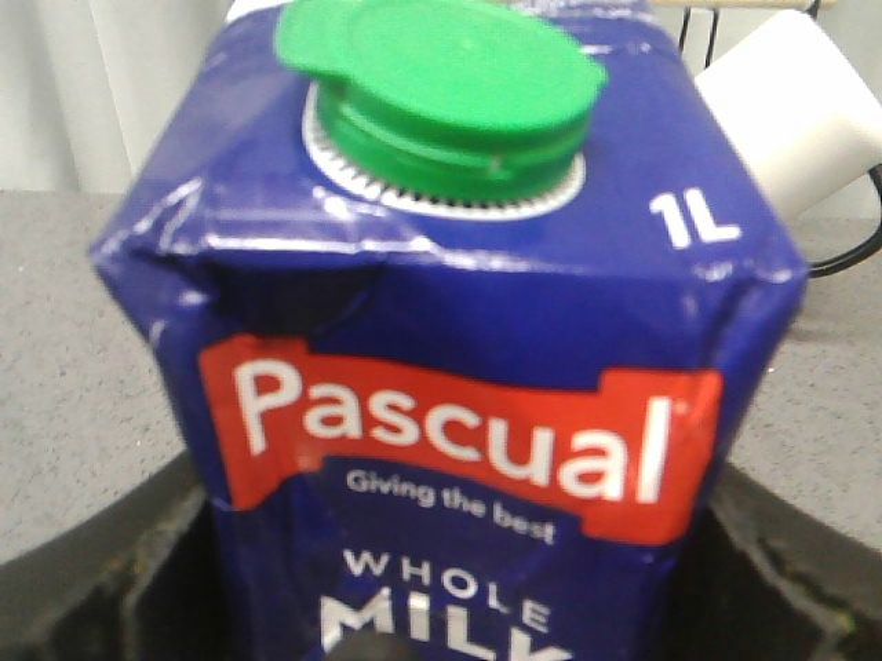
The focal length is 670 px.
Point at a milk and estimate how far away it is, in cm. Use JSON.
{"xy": [455, 344], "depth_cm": 6.0}
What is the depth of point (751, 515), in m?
0.08
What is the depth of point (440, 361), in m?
0.06
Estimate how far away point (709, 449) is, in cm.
6.5
